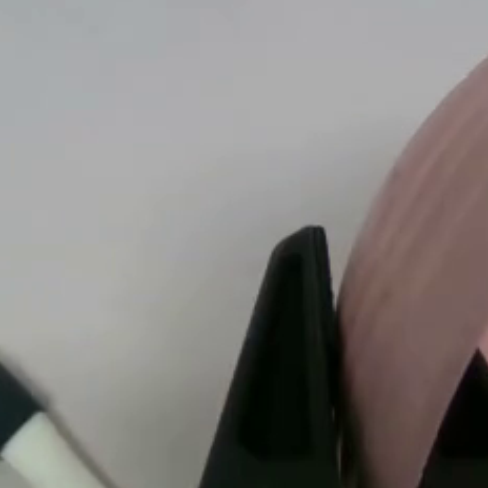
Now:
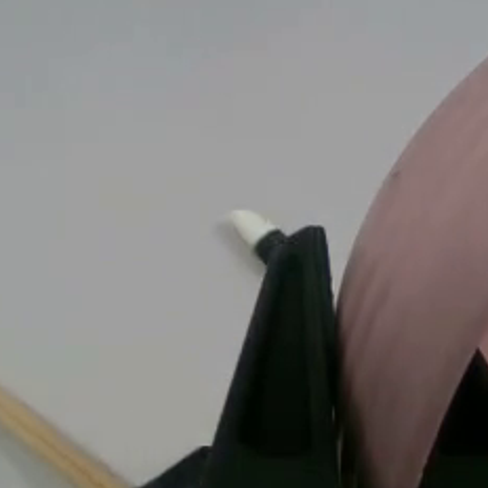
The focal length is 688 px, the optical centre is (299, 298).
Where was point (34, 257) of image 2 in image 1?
out of view
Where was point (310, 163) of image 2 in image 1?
[55, 195]
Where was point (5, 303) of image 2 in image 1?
out of view
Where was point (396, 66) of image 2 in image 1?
out of view
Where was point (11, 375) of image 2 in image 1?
out of view
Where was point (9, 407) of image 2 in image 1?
out of view
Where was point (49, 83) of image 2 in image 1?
out of view
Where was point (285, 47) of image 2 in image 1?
out of view
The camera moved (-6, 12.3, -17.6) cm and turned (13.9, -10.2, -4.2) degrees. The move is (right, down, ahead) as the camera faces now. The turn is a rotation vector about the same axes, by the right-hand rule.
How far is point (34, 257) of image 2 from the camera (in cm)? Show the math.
Match in image 1: out of view, so can't triangulate
Estimated depth: about 43.3 cm
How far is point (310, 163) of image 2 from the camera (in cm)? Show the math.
Match in image 1: (55, 195)
Lens distortion: small
With the camera's turn undone = (55, 195) rotated by (-13.9, 10.2, 4.2) degrees = (190, 352)
Parallax in y = 352 - 163 = 189 px
Pixels from centre = 352 - 298 = 54 px
Depth = (focal length * move down - pixels from centre * move ahead) / parallax = (688 * 12.3 - 54 * (-17.6)) / 189 = (8462.4 - (-950.4)) / 189 = 9412.8 / 189 = 49.8 cm
